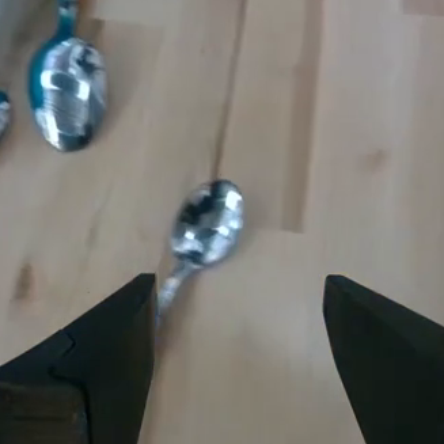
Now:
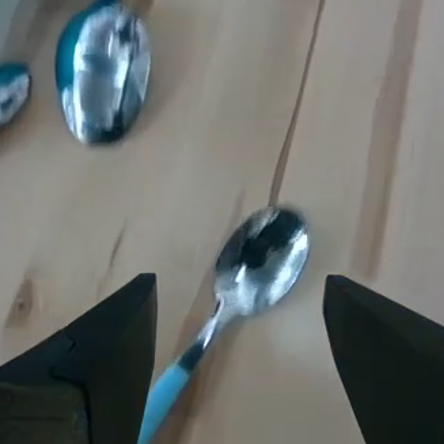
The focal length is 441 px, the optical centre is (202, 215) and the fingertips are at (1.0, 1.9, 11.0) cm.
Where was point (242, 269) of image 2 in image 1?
[192, 233]
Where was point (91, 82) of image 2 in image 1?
[60, 99]
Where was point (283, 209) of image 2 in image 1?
[222, 180]
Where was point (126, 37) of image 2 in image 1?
[85, 59]
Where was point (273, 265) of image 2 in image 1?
[217, 226]
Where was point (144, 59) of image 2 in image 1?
[101, 75]
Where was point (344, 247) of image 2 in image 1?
[274, 208]
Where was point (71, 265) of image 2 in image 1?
[59, 250]
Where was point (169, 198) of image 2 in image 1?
[131, 186]
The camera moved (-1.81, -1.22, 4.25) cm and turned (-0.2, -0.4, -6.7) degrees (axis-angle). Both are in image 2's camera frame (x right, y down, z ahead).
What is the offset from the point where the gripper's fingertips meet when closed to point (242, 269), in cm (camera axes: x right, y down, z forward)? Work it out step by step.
Same point in image 1: (192, 233)
Lens distortion: small
With the camera's turn undone = (192, 233) rotated by (0.2, 0.4, 6.7) degrees = (193, 230)
Shift in x = 193 − 242 = -49 px
Pixels from centre = 193 − 202 = -9 px
Depth = (focal length × move right − pixels from centre × move ahead) ÷ shift = (441 × (-1.81) − (-9) × 4.25) ÷ (-49) = (-798.21 − (-38.25)) ÷ (-49) = -759.96 ÷ (-49) = 15.5 cm
Right of the camera = (x − centre x) × depth ÷ focal length = (242 − 202) × 15.5 ÷ 441 = 1.4 cm
Down from the camera = (y − centre y) × depth ÷ focal length = (269 − 215) × 15.5 ÷ 441 = 1.9 cm
Offset = (right, down, depth) − fingertips = (1.4, 1.9, 15.5) − (1.0, 1.9, 11.0) = (0.4, 0.0, 4.5) cm
If I closed now, would that point be between the fingertips? no
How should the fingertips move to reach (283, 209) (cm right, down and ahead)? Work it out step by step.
Same point in image 1: (222, 180)
Lens distortion: small
With the camera's turn undone = (222, 180) rotated by (0.2, 0.4, 6.7) degrees = (229, 181)
Shift in x = 229 − 283 = -54 px
Pixels from centre = 229 − 202 = 27 px
Depth = (focal length × move right − pixels from centre × move ahead) ÷ shift = (441 × (-1.81) − 27 × 4.25) ÷ (-54) = (-798.21 − 114.75) ÷ (-54) = -912.96 ÷ (-54) = 16.9 cm
Right of the camera = (x − centre x) × depth ÷ focal length = (283 − 202) × 16.9 ÷ 441 = 3.1 cm
Down from the camera = (y − centre y) × depth ÷ focal length = (209 − 215) × 16.9 ÷ 441 = -0.2 cm
Offset = (right, down, depth) − fingertips = (3.1, -0.2, 16.9) − (1.0, 1.9, 11.0) = (2.1, -2.1, 5.9) cm
If I closed now, would that point be between the fingertips? no
